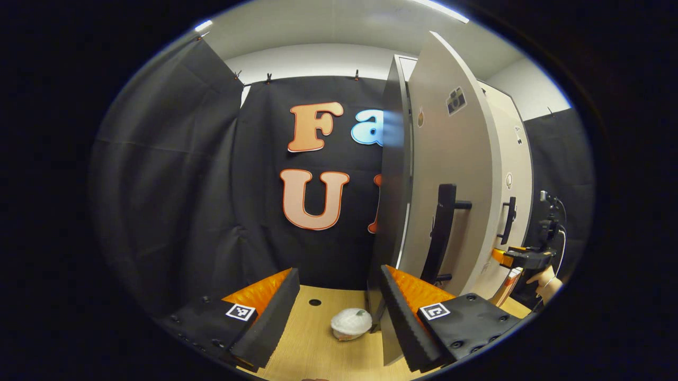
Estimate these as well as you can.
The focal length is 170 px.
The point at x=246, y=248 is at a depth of 0.747m.
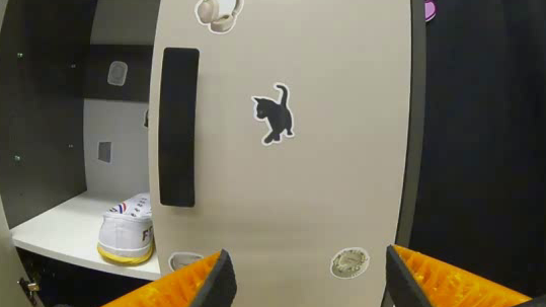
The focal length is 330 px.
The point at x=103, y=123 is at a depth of 0.616m.
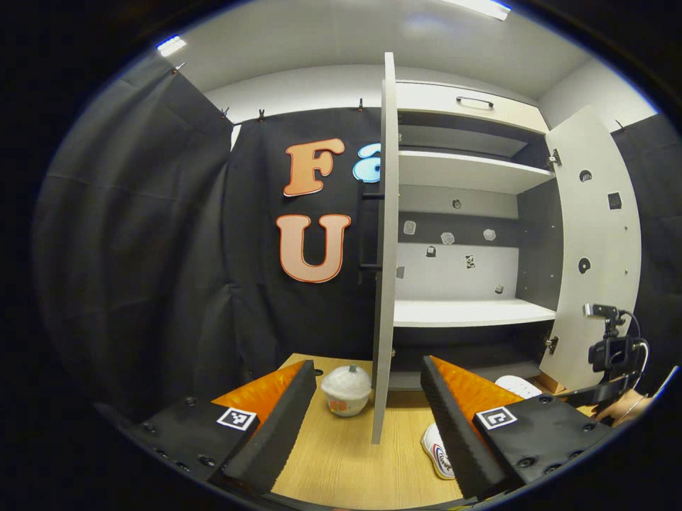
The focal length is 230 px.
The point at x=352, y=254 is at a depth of 0.931m.
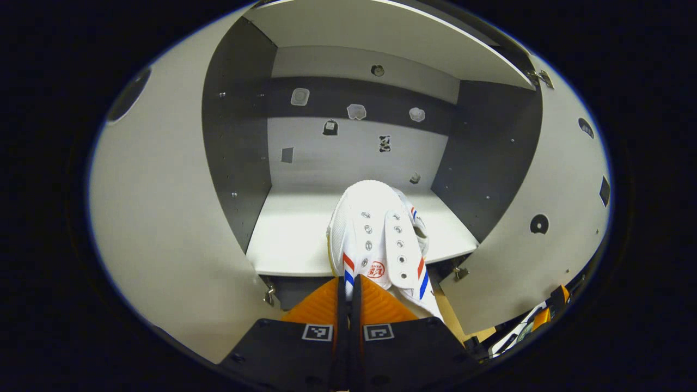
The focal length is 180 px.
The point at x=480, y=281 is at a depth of 0.287m.
